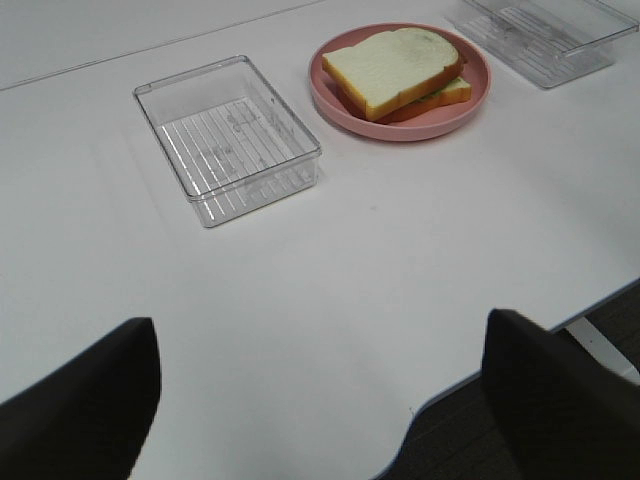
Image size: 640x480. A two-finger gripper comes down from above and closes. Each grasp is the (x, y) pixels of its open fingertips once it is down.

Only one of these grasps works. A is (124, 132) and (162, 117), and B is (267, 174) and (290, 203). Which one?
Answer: B

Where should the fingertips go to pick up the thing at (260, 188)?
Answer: [[143, 163], [183, 147]]

